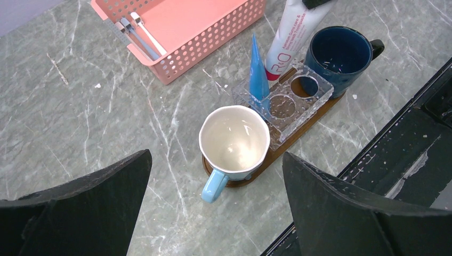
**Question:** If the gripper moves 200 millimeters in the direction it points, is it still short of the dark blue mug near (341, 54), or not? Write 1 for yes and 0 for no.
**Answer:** 1

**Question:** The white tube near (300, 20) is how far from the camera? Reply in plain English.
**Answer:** Looking through the camera, the white tube near (300, 20) is about 225 millimeters away.

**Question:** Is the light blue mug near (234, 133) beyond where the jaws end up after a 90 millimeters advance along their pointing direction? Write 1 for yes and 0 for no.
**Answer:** 1

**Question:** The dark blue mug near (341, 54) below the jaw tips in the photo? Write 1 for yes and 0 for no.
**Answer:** 0.

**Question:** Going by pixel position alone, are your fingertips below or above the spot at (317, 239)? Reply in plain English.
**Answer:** In the image, the fingertips are above the spot at (317, 239).

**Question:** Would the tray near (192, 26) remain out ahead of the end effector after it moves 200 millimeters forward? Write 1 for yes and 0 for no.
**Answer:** 1

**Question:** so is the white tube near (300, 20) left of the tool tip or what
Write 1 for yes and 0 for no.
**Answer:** 0

